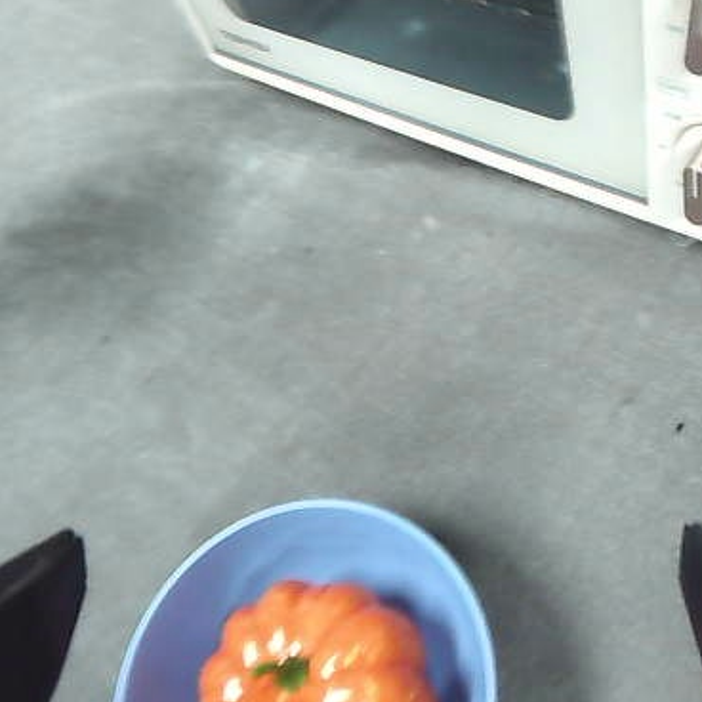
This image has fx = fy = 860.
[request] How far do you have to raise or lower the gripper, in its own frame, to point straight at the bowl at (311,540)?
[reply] Down: 0.123 m
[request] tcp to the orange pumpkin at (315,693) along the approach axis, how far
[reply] Approximately 0.120 m
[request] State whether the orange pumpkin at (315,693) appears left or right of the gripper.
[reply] Left
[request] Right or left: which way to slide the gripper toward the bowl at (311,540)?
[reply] Left
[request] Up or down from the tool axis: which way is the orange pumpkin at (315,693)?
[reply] Down
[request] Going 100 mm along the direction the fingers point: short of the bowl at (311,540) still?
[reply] Yes
